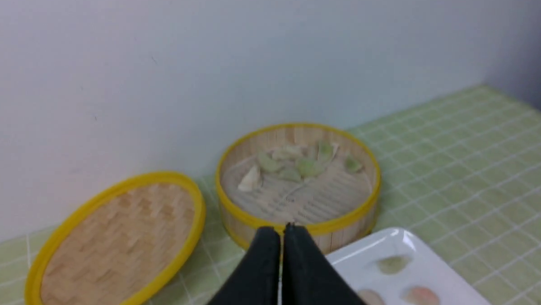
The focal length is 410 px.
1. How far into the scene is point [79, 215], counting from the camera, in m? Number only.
0.647
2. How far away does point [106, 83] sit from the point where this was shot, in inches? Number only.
23.0
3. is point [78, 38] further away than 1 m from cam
No
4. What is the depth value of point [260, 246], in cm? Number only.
10.0
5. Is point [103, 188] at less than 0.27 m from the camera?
No
